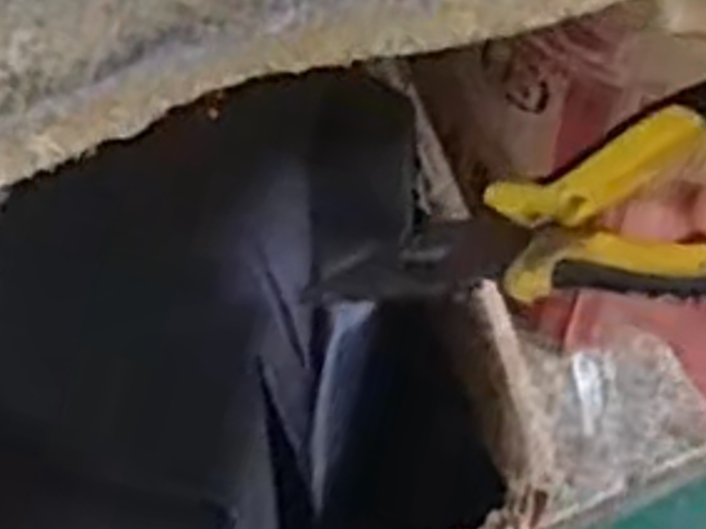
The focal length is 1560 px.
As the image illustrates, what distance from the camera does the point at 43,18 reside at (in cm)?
11.1

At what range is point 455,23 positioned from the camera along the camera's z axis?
0.140 meters

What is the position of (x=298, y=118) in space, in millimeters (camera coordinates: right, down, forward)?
(-18, -46, 493)

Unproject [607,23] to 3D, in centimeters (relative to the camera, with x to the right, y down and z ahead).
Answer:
(7.1, -6.8, 44.7)

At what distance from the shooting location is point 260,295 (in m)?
0.436

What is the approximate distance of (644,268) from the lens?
1.238ft

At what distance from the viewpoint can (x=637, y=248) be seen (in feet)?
1.238

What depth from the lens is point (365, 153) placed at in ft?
1.620

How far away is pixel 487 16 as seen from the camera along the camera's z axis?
0.140 m

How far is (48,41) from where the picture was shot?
0.113 meters

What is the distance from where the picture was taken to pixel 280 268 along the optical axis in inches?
17.55

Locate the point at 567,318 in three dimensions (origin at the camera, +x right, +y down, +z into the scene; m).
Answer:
(0.083, 0.021, 0.609)
